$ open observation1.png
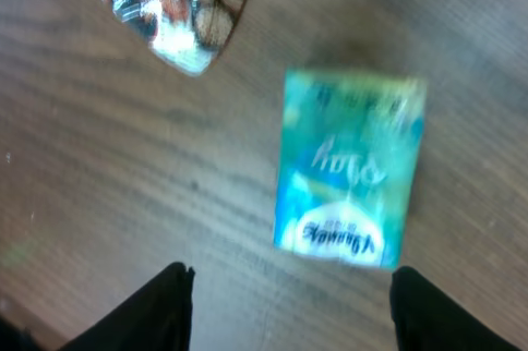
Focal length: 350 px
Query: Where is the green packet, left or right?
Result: right
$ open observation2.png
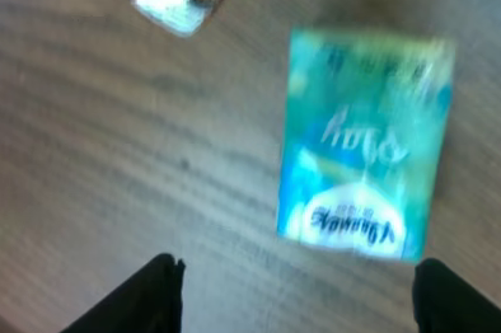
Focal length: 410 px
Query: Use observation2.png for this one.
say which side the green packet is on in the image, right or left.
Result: right
